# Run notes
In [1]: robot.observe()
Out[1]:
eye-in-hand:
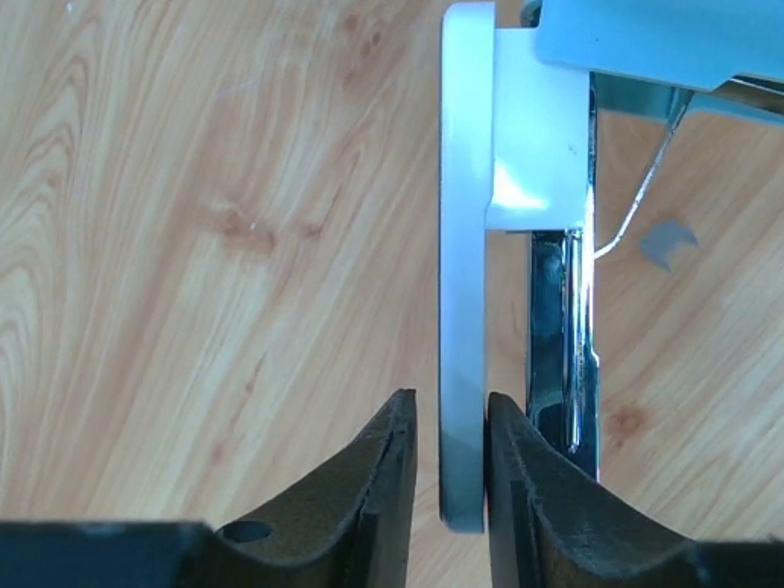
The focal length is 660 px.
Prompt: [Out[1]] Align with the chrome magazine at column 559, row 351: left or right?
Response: right

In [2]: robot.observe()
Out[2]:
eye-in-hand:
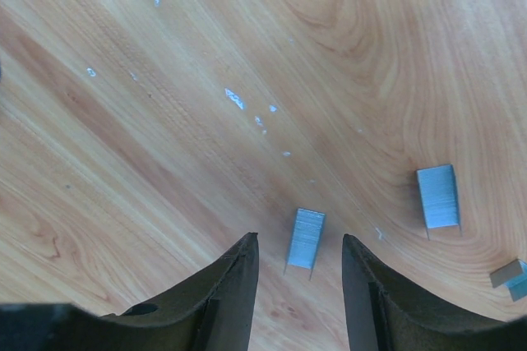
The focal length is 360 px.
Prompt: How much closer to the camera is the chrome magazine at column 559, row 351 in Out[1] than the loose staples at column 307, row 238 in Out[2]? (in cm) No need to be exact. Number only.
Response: 3

